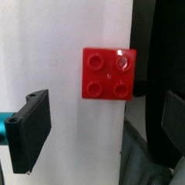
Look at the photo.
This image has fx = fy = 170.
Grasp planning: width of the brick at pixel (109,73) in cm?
3.0 cm

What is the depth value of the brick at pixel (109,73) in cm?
9.6 cm

